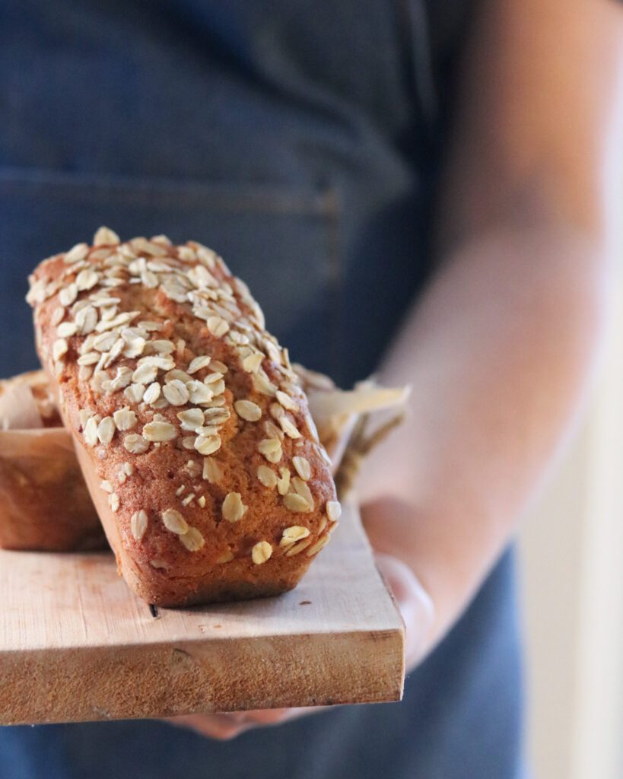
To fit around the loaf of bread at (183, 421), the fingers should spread 7.5 cm.
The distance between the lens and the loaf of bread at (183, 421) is 43.6 cm.
